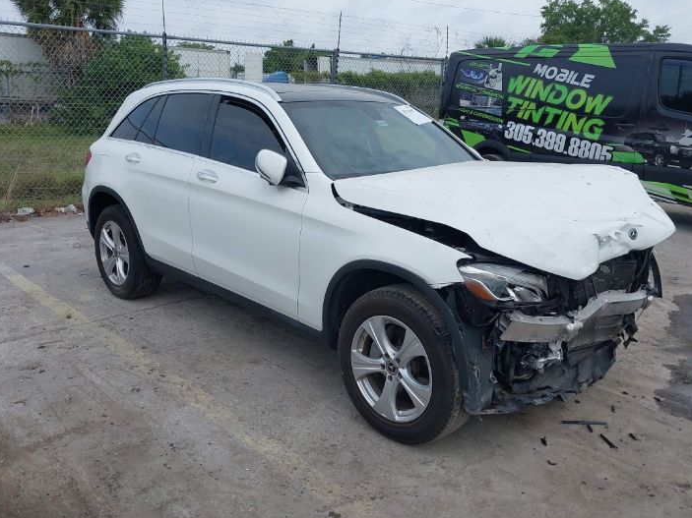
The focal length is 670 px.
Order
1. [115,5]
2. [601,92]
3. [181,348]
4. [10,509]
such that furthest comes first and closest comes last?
[115,5]
[601,92]
[181,348]
[10,509]

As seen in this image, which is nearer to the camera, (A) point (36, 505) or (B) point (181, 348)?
(A) point (36, 505)

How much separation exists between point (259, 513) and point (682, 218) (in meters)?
8.89

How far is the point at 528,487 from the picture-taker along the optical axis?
3.18m

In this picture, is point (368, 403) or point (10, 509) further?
point (368, 403)

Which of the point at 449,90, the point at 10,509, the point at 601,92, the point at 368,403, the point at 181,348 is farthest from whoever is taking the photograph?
the point at 449,90

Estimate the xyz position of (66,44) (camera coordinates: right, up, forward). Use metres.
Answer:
(-4.33, 3.32, 10.31)

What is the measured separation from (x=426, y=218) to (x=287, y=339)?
201cm

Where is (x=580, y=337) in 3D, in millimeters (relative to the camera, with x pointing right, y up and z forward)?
(1177, -396, 3352)

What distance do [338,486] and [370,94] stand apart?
2.88 m

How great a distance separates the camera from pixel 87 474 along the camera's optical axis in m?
3.20

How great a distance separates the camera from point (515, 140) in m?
9.82

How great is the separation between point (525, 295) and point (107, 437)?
7.42ft

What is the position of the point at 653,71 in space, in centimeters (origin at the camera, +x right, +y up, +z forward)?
(395, 242, 855)

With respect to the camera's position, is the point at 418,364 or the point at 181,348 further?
the point at 181,348

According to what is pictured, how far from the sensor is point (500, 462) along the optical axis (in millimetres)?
3378

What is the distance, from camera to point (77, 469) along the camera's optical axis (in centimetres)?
324

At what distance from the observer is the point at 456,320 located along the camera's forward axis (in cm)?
309

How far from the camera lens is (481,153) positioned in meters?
10.3

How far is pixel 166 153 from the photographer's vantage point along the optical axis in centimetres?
493

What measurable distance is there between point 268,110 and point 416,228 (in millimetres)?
1429

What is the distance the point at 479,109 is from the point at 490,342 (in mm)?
7707

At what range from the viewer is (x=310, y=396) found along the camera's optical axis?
159 inches
